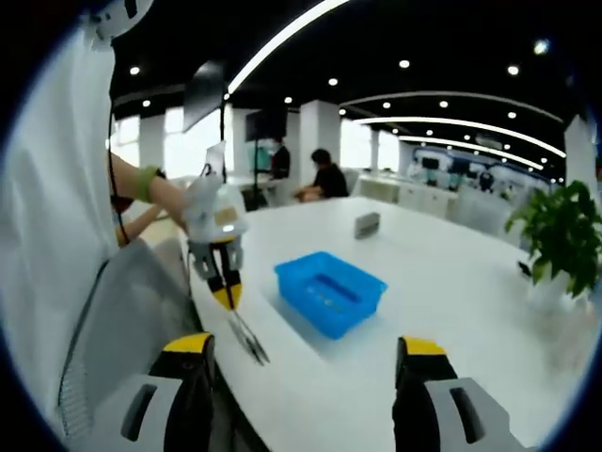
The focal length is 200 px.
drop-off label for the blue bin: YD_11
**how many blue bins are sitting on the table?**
there's just one blue bin on the table.

**If you stretched a string from the spot at (248,339) straight to the container at (330,287), how long would it be? Measure in centimeters. No need to be exact.**
19 centimeters

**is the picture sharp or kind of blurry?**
it's kind of blurry, with soft details and bright, washed-out areas.

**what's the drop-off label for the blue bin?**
it's YD_11

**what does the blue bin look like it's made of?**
it looks like it's made of plastic.

